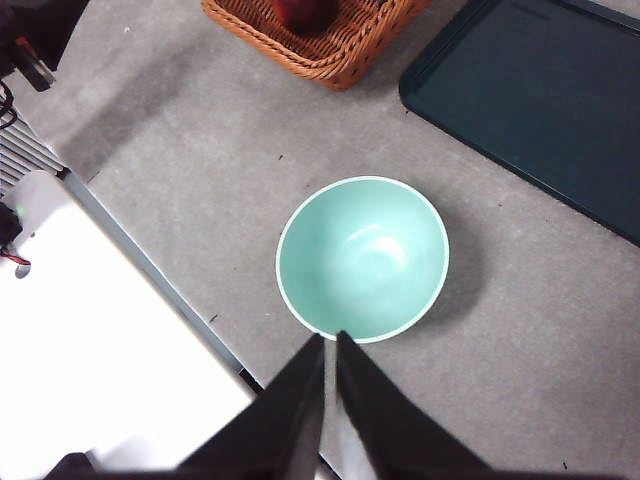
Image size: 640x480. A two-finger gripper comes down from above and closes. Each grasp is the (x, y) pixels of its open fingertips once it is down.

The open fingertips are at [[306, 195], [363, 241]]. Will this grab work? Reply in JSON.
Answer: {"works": true}

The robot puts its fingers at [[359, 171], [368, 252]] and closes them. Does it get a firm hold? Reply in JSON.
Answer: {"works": true}

